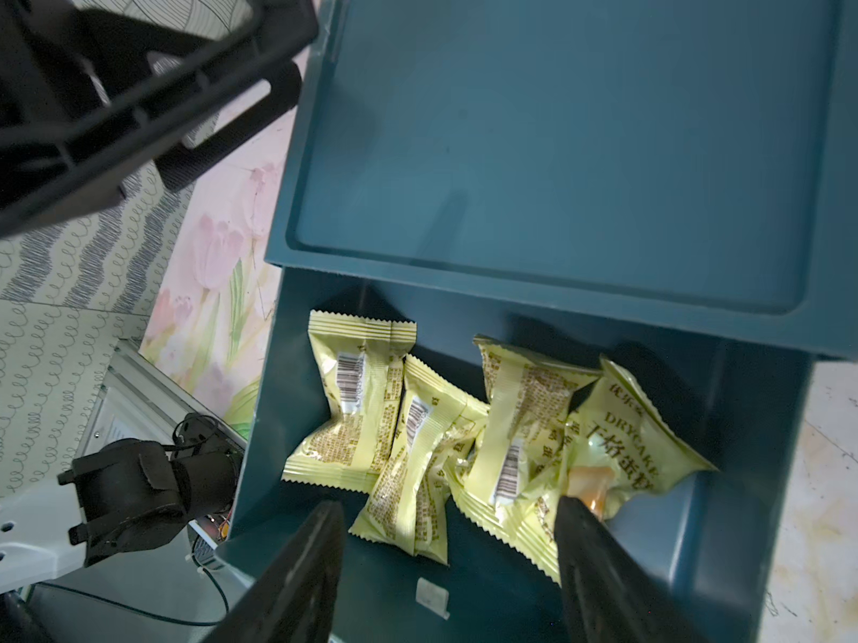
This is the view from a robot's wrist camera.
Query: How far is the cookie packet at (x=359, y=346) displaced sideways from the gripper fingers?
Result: Left: 0.044m
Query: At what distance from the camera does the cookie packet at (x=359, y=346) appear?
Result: 0.181m
